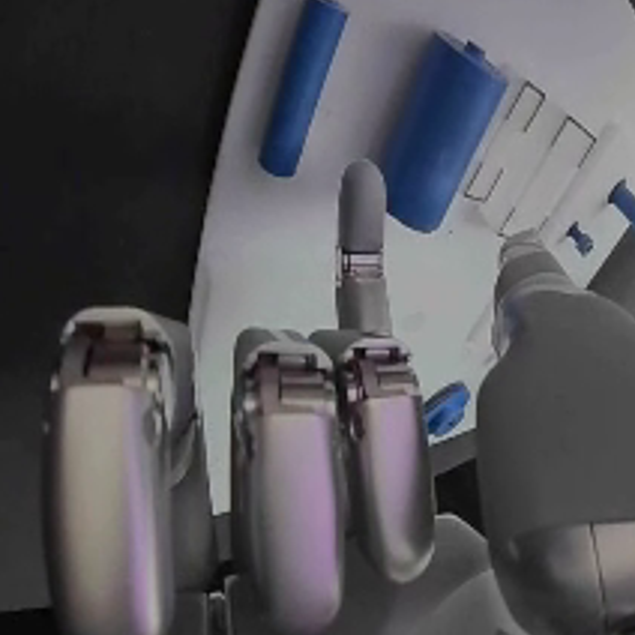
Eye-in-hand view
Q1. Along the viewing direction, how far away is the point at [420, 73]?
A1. 13.8 cm.

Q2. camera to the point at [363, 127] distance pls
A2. 15.7 cm.

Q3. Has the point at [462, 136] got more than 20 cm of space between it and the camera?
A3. No.

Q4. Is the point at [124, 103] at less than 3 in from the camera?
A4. No.

